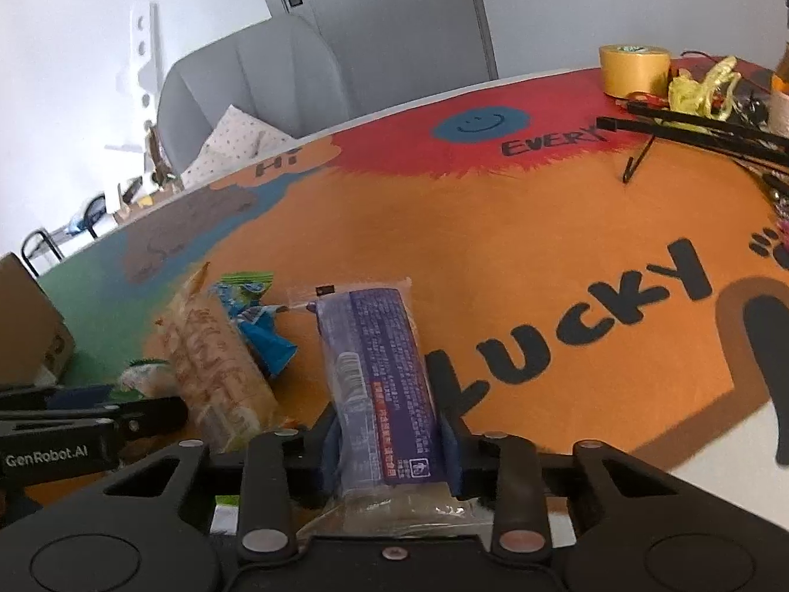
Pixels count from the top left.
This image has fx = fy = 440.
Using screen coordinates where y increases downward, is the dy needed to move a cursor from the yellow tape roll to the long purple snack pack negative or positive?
positive
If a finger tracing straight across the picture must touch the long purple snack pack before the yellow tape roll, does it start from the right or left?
left
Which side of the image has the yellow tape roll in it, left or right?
right
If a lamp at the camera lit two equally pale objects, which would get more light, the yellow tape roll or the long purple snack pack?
the long purple snack pack
